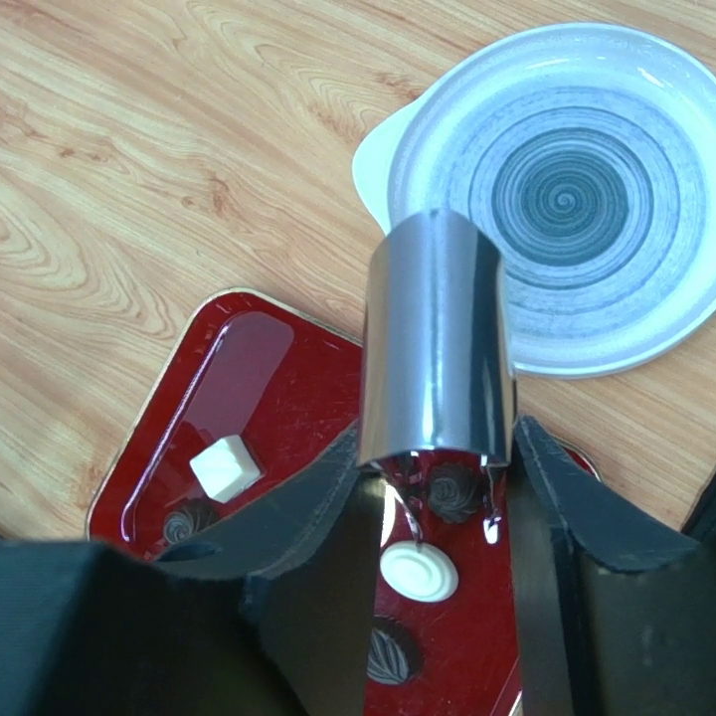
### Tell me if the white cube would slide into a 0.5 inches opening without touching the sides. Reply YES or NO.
NO

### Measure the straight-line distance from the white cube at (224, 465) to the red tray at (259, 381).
2 inches

